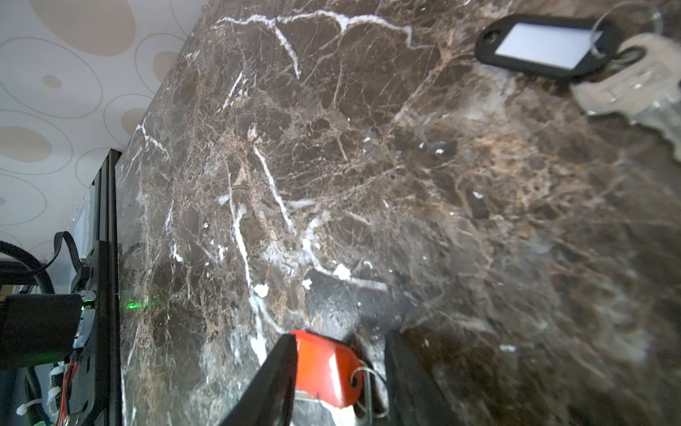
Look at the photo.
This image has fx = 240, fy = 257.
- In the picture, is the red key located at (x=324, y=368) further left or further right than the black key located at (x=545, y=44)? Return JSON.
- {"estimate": "left"}
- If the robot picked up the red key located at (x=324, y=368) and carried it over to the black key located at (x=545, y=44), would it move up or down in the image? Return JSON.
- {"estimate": "up"}
